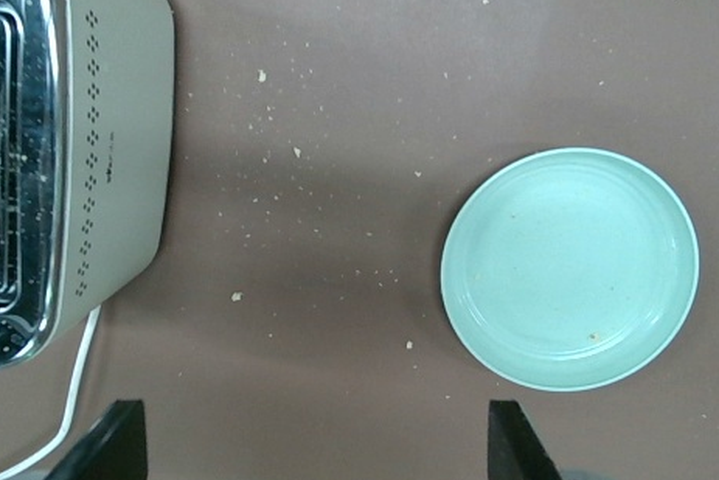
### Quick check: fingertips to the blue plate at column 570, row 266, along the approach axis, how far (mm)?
Roughly 319 millimetres ahead of the tips.

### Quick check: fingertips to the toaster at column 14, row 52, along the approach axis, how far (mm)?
Roughly 143 millimetres ahead of the tips.

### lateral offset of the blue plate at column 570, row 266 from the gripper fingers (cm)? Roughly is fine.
For the blue plate at column 570, row 266: 18 centimetres right.

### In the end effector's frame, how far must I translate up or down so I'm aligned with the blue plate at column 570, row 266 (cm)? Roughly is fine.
Go 3 centimetres down.

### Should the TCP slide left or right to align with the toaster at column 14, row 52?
Left, I think.

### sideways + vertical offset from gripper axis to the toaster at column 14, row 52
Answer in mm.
You'd move 160 millimetres left and 117 millimetres up.

